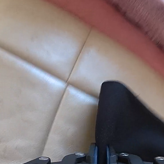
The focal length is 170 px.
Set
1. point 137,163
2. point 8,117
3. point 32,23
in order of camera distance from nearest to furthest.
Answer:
point 137,163
point 8,117
point 32,23

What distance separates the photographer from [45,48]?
20.7 centimetres

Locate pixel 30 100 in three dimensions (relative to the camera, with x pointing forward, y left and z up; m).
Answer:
(0.160, 0.052, -0.017)

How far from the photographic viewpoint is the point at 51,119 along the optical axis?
166 mm

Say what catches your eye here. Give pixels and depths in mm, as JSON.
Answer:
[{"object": "black pants", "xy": [125, 119], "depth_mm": 186}]

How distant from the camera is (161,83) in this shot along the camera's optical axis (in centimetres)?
32.3

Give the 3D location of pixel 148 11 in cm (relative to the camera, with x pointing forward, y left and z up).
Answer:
(32.7, -14.0, 16.3)

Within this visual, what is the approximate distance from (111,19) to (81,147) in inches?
10.26

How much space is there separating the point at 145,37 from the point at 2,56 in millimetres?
307

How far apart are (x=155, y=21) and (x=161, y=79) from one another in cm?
13.7

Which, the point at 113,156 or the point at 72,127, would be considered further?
the point at 72,127

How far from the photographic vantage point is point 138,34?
346mm

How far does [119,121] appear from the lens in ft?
0.591

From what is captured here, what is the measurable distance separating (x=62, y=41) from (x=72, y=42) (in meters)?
0.018

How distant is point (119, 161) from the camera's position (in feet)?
0.321

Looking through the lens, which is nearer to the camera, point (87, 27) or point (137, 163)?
point (137, 163)

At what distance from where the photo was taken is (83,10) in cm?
30.1

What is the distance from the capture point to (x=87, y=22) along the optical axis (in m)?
0.298
